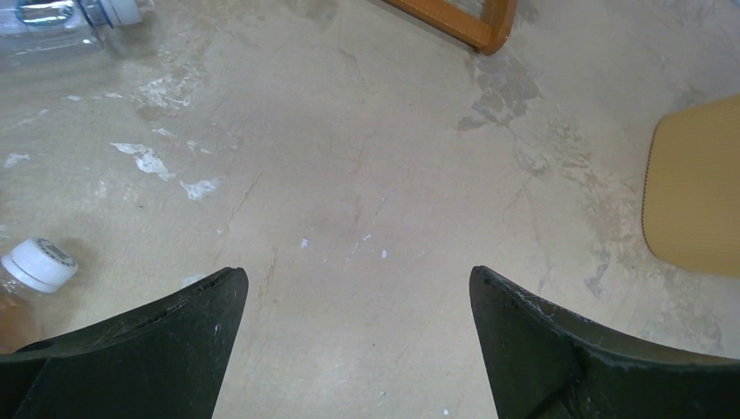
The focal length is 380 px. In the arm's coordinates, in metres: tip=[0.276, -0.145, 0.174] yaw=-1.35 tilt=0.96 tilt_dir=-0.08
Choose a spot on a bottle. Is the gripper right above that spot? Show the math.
Bottle: at (39, 266)
Spot straight below the gripper: (284, 254)
Offset right in the picture ≈ -0.140 m
Offset up in the picture ≈ -0.002 m
Picture right, in the arm's axes = (cos(yaw), sin(yaw)) = (cos(-1.35), sin(-1.35)) = (0.219, -0.976)
Picture up, in the arm's axes = (-sin(yaw), cos(yaw)) = (0.976, 0.219)
Move = offset right * picture right + offset up * picture up = -0.140 * (0.219, -0.976) + (-0.002) * (0.976, 0.219) = (-0.033, 0.136) m
Goal = tip + move = (0.276, -0.145) + (-0.033, 0.136) = (0.243, -0.009) m
Distance to move = sqrt((-0.033)^2 + 0.136^2) = 0.140 m
Lined up (within 0.02 m)? 0.140 >= 0.02, so no
